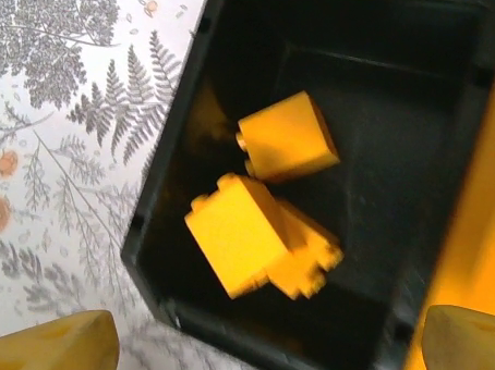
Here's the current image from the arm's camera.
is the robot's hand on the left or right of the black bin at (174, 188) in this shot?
right
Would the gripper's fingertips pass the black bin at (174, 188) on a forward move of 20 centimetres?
yes
